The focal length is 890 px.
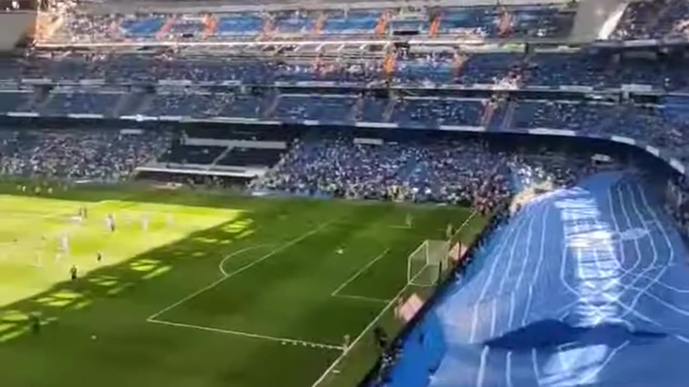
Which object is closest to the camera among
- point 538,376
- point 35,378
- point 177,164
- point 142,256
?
point 538,376

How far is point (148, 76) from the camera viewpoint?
75375 millimetres

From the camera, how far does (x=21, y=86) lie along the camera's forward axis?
3110 inches

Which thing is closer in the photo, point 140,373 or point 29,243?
point 140,373

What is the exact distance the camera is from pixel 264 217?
48344 mm

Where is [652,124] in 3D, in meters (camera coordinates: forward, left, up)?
(54.00, -18.79, 4.18)

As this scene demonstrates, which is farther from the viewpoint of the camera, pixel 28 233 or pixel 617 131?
pixel 617 131

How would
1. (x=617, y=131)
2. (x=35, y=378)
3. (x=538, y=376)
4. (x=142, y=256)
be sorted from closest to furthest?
(x=538, y=376) < (x=35, y=378) < (x=142, y=256) < (x=617, y=131)

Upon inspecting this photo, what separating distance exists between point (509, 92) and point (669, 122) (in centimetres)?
1350

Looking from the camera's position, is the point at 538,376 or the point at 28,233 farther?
the point at 28,233

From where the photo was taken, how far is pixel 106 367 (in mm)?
24234

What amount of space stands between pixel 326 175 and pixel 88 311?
105 ft

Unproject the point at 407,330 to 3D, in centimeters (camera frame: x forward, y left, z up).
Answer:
(2564, -182, -398)

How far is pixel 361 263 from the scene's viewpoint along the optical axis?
37.2 m

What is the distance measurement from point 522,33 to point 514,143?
11103 mm

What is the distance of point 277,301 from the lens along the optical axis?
31047mm

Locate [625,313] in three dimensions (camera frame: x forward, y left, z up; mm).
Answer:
(22250, -7065, -3022)

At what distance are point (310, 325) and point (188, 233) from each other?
54.3ft

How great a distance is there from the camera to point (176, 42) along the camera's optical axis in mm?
78625

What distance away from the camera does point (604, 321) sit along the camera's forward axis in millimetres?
21172

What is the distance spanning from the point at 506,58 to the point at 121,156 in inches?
1199

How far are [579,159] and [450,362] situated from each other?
132 feet

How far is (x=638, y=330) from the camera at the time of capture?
20594 millimetres
